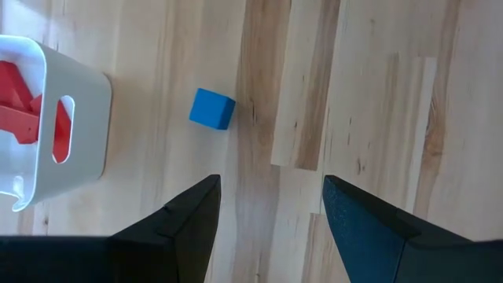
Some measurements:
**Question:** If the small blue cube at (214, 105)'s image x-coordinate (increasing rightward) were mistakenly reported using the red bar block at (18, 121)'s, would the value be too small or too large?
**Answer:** too small

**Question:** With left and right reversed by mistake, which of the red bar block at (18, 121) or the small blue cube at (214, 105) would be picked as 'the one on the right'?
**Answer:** the red bar block

